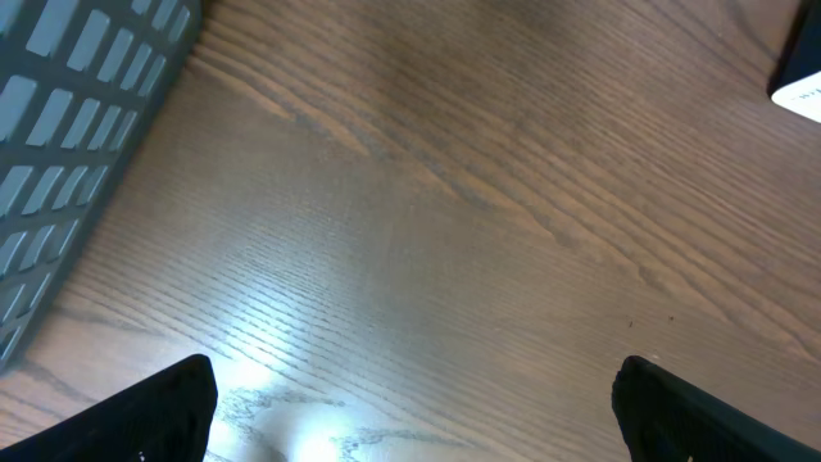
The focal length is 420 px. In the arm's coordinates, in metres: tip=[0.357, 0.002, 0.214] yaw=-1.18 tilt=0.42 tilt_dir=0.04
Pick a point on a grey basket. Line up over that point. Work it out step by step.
Grey basket: pixel (93, 51)
Where the gripper would land: (367, 256)
Gap right in the image: about -0.125 m
Gap up in the image: about 0.107 m
Image right, in the arm's axes = (cos(yaw), sin(yaw)) = (cos(-1.18), sin(-1.18)) = (0.381, -0.925)
Image up, in the arm's axes = (-sin(yaw), cos(yaw)) = (0.925, 0.381)
Move = gap right * image right + gap up * image up = -0.125 * (0.381, -0.925) + 0.107 * (0.925, 0.381) = (0.051, 0.156) m
Target = tip + move = (0.357, 0.002) + (0.051, 0.156) = (0.408, 0.158) m
Length of the move = sqrt(0.051^2 + 0.156^2) = 0.164 m
Already lined up (within 0.02 m)? 0.164 >= 0.02, so no
